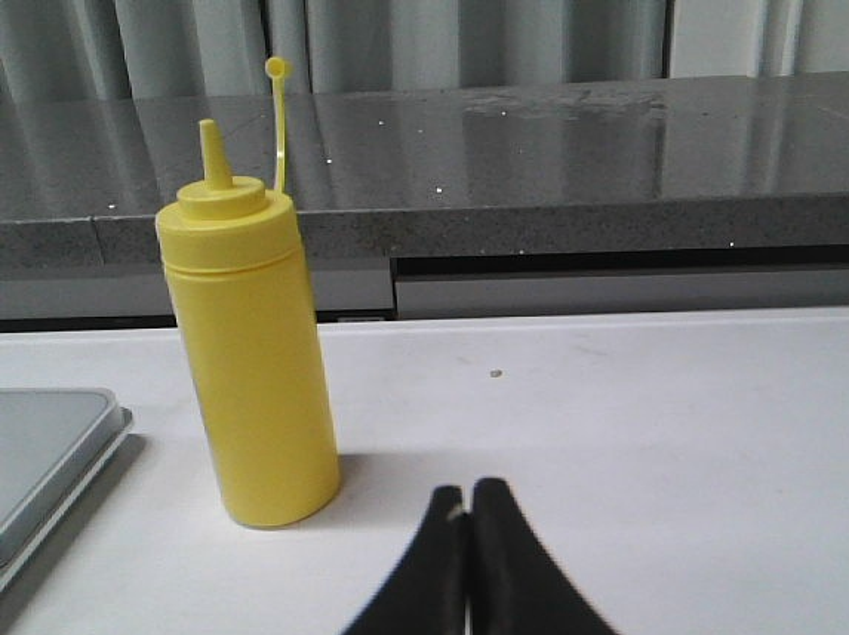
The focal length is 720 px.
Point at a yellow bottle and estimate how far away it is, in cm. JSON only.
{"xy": [228, 236], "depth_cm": 29.9}
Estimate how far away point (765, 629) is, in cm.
30.0
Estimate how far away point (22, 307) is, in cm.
59.8
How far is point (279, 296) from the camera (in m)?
0.32
